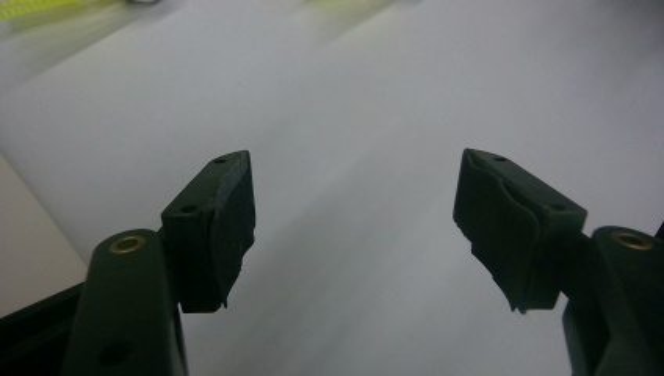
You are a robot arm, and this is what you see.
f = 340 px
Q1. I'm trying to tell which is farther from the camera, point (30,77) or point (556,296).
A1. Point (30,77)

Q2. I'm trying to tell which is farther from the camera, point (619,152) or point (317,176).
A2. Point (619,152)

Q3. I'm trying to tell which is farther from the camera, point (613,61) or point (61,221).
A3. Point (613,61)

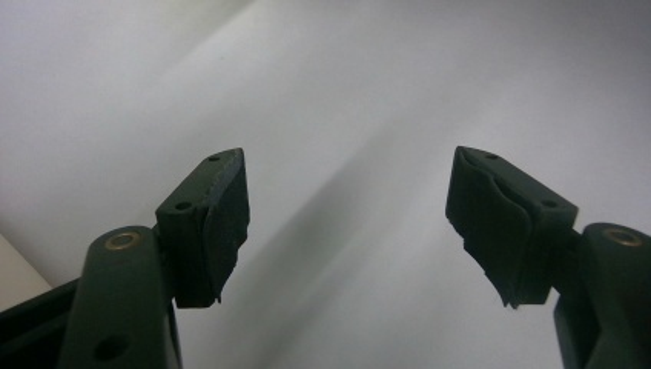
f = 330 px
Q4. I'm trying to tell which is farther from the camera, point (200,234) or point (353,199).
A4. Point (353,199)

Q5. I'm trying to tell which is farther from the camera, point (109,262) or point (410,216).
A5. Point (410,216)

